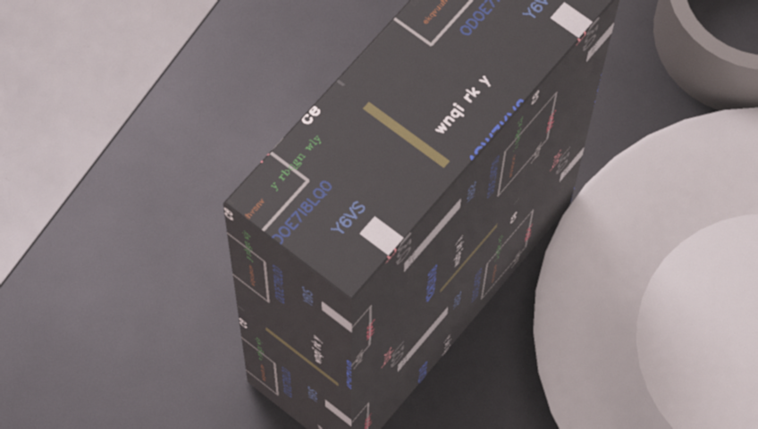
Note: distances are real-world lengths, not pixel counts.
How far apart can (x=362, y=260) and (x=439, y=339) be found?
178mm

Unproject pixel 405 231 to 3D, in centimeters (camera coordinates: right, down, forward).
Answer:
(1.0, 0.6, 76.6)

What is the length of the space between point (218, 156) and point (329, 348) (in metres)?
0.20

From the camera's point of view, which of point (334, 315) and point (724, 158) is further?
point (724, 158)

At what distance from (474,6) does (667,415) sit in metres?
0.24

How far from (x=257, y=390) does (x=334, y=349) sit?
0.469ft

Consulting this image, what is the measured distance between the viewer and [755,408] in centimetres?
95.0

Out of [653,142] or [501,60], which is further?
[653,142]

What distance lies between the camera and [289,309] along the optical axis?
2.685ft

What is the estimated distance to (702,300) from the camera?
38.21 inches

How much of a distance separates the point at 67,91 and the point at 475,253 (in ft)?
3.20

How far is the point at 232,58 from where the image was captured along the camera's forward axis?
102.2 cm

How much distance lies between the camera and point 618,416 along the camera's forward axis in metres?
0.94

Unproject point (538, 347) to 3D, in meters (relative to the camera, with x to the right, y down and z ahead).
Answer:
(0.072, 0.060, 0.944)

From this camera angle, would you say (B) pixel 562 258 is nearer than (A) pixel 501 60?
No

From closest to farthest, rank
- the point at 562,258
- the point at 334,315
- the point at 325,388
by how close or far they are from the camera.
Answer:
1. the point at 334,315
2. the point at 325,388
3. the point at 562,258

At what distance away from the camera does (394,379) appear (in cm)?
90.5

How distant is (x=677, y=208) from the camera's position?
98.4cm

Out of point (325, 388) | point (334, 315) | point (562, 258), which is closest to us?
point (334, 315)

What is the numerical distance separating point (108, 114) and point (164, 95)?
78.9 centimetres

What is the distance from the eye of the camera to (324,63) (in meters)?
1.02

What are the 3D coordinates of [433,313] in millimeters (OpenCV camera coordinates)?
(23, 42, 886)

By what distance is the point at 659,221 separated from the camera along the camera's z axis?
98.1 centimetres
